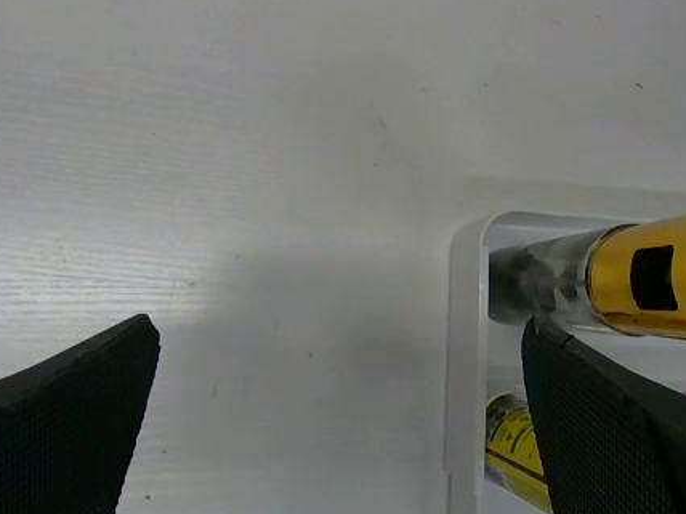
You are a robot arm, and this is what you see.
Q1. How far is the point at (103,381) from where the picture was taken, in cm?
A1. 11.9 cm

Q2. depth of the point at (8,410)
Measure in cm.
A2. 9.0 cm

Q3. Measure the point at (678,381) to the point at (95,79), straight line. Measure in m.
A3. 0.352 m

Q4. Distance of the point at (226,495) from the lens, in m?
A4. 0.307 m

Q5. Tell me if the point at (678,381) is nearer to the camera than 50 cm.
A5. Yes

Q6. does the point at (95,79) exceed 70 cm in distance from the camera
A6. No

